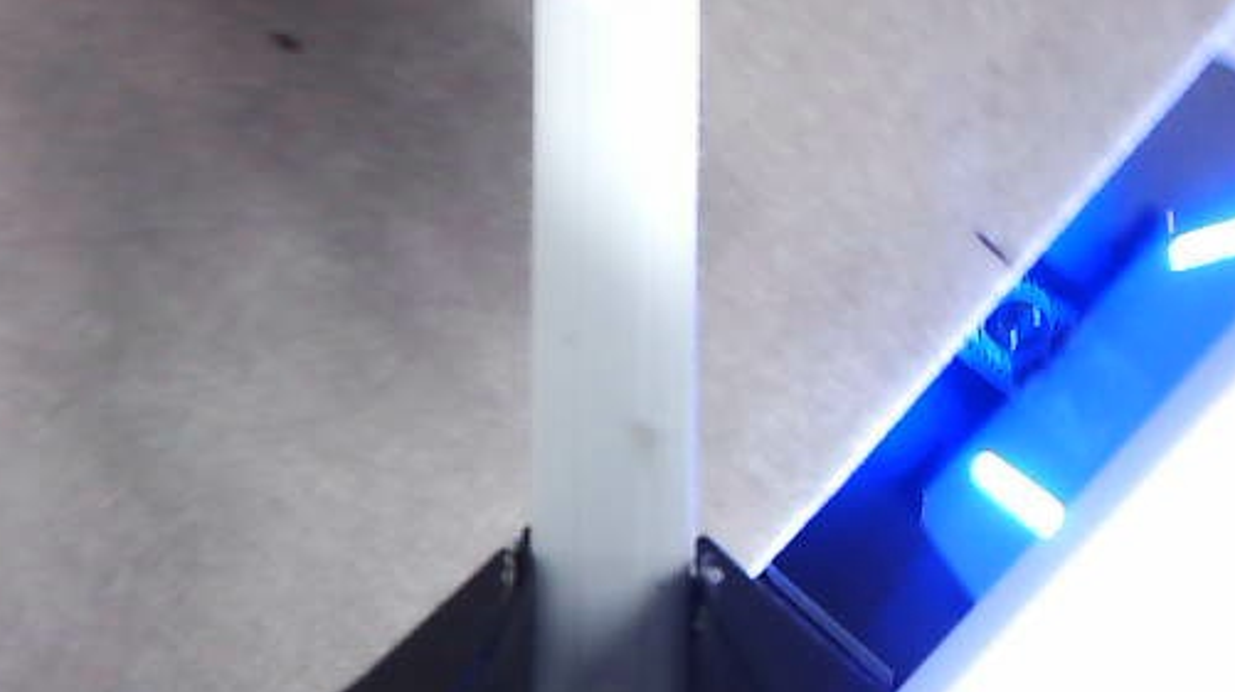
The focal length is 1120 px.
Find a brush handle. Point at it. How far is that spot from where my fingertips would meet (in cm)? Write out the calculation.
Where the fingertips would meet: at (609, 577), depth ≈ 13.3 cm
Brush handle: at (617, 252), depth ≈ 11.5 cm
Forward = object depth − fingertip depth = 11.5 − 13.3 = -1.8 cm
Right of the fingertips ≈ 0.1 cm
Down from the fingertips ≈ -3.7 cm
Straight-line distance = √(forward² + right² + down²) = √((-1.8)² + 0.1² + (-3.7)²) = 4.1 cm
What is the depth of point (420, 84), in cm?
24.3
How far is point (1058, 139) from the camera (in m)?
0.238
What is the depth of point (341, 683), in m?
0.252
